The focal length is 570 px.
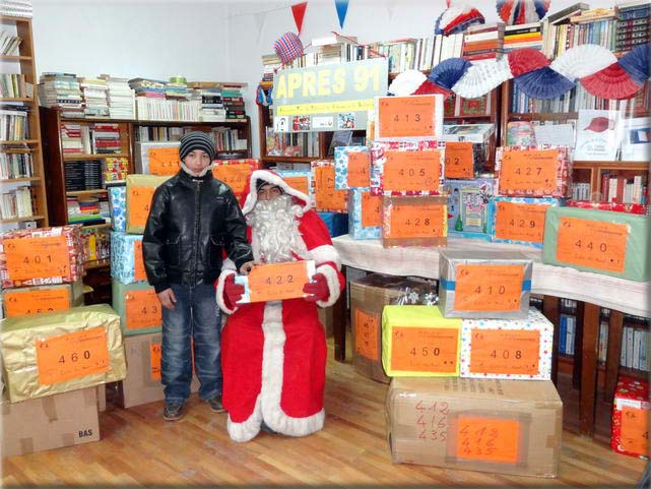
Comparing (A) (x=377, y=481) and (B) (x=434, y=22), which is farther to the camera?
(B) (x=434, y=22)

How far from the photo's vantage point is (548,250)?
94.1 inches

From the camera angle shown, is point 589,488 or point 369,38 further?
point 369,38

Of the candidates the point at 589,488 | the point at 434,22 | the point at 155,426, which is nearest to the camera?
the point at 589,488

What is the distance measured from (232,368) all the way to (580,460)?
1459 millimetres

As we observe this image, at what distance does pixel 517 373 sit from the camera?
218 centimetres

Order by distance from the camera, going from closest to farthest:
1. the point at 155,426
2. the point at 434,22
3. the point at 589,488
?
1. the point at 589,488
2. the point at 155,426
3. the point at 434,22

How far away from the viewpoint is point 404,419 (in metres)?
2.14

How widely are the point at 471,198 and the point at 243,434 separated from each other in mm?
1665

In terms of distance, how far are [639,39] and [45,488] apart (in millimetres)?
3293

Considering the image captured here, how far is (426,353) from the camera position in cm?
221

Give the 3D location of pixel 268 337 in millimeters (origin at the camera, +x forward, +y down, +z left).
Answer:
(2404, 392, 241)

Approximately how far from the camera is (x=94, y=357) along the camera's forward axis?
236 centimetres

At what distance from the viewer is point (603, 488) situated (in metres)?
2.08

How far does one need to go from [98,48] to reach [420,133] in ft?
10.8

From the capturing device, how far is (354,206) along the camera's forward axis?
9.79 feet

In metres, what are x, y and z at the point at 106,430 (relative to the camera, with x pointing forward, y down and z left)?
(2.53, 0.83, 0.98)

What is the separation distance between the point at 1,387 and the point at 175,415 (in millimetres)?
733

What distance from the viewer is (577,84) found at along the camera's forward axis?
3121 millimetres

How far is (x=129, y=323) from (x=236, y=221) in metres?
0.75

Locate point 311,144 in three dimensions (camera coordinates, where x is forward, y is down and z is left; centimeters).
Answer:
(441, -78, 11)

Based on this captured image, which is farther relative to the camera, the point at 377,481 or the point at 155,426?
the point at 155,426

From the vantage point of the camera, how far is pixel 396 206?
272 centimetres
